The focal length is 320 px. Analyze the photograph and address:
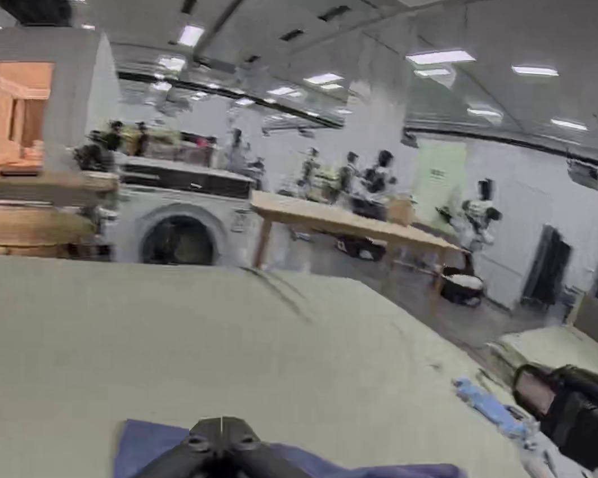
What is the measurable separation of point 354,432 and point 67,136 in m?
6.212

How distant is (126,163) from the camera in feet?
3.661

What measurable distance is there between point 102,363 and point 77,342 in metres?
0.074

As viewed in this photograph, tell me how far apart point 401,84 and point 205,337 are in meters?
7.431

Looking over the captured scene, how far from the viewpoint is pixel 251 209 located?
4.842 ft

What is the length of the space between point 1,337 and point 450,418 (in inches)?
33.11

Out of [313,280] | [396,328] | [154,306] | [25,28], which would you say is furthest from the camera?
[25,28]

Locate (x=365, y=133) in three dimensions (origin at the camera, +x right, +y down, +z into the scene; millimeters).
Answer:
(1467, -2210, 6583)

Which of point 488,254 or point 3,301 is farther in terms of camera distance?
point 488,254

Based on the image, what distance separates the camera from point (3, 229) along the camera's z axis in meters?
1.112

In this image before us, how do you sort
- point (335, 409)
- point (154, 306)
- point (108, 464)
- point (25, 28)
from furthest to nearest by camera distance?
1. point (25, 28)
2. point (154, 306)
3. point (335, 409)
4. point (108, 464)

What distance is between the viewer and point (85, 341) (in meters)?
0.436

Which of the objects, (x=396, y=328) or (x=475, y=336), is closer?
(x=396, y=328)

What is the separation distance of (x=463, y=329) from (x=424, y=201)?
2625mm

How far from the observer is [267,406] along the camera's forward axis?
440 millimetres

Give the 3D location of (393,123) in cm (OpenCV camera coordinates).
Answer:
(213.5, -250.1, 670.8)

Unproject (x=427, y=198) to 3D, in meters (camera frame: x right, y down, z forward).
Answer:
(2.077, -0.679, 4.995)

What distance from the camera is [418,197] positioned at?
16.875 ft

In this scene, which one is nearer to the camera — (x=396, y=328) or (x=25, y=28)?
(x=396, y=328)

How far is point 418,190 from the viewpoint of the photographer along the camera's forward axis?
17.077 feet

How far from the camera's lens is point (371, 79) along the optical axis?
20.765 feet

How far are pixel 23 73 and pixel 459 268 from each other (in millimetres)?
7814

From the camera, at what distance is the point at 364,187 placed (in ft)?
15.266
